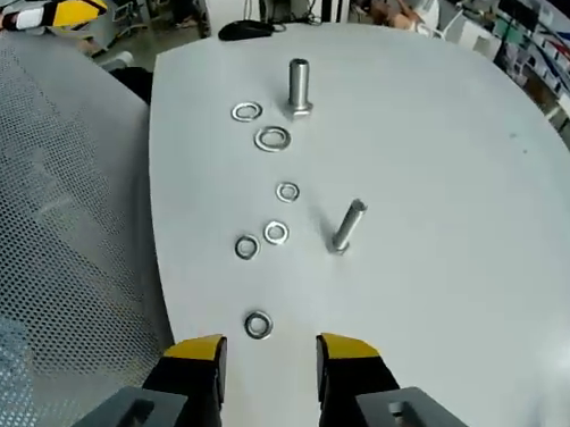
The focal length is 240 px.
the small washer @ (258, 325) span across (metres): 0.020
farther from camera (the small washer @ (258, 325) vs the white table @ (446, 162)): white table
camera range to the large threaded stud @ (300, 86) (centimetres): 20.4
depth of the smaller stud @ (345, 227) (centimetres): 14.2
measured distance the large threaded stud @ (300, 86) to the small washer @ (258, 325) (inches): 8.5
